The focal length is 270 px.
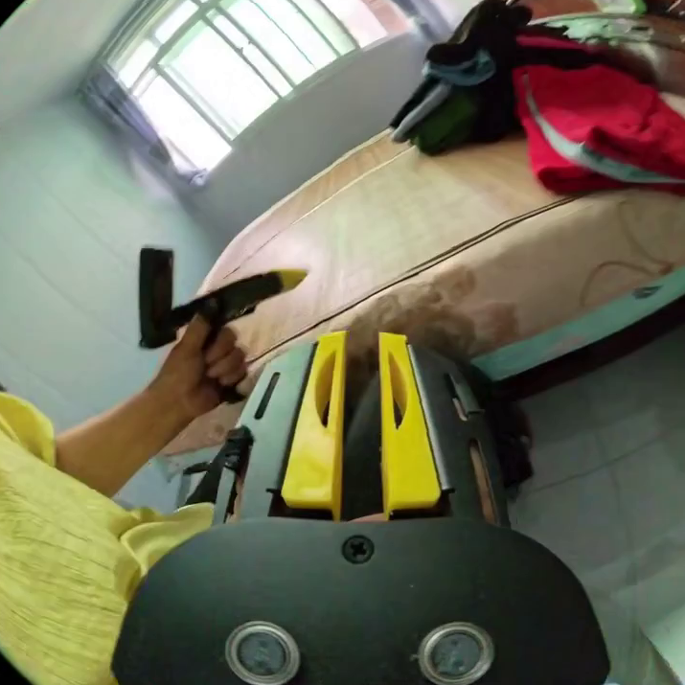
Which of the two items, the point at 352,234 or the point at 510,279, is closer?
the point at 510,279

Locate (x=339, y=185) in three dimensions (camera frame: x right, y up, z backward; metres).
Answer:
(-0.024, 0.783, -1.200)

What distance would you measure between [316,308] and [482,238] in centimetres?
36.0

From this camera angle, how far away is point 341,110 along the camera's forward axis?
198.1cm

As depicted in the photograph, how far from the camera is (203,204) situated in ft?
8.896

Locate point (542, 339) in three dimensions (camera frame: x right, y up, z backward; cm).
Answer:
(34.5, 0.6, -37.9)

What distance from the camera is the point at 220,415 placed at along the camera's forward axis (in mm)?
707

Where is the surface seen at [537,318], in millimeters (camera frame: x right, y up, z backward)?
(318, 41, -361)

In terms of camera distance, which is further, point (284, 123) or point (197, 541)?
point (284, 123)

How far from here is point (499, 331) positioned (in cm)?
39.2

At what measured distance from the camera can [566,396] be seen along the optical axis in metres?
0.648

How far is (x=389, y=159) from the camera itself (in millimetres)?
1020

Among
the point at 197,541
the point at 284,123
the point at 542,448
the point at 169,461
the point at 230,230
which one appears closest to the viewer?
the point at 197,541

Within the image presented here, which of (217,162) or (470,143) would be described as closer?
(470,143)

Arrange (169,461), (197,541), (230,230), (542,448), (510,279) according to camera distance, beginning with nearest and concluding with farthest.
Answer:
(197,541) → (510,279) → (542,448) → (169,461) → (230,230)

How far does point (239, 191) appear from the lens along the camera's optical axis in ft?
8.544

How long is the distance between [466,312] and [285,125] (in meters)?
2.821

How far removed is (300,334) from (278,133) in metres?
2.694

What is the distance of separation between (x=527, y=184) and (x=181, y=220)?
3.206 meters

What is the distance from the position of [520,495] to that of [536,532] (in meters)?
0.122

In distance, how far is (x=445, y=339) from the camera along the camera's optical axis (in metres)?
0.428

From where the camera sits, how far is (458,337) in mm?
419

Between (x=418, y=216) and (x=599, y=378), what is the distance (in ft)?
2.503
